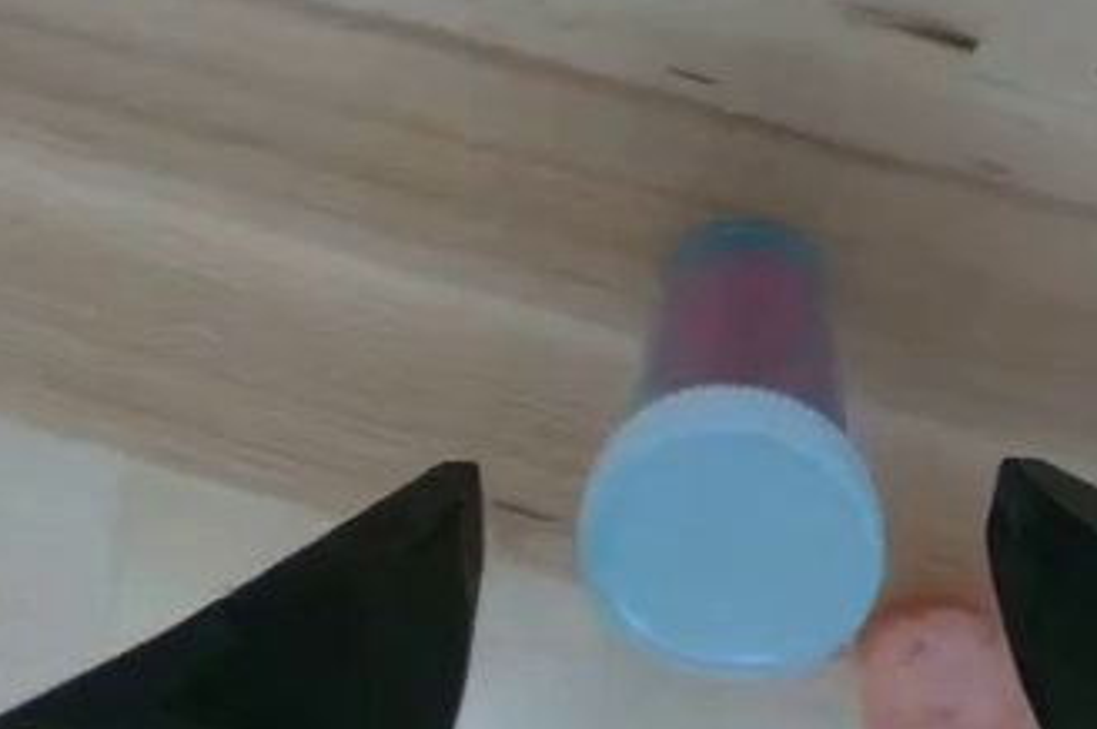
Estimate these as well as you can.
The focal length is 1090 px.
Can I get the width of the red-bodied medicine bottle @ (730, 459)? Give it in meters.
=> 0.023 meters
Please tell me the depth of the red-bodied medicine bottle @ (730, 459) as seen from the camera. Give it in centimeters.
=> 9.6 centimeters
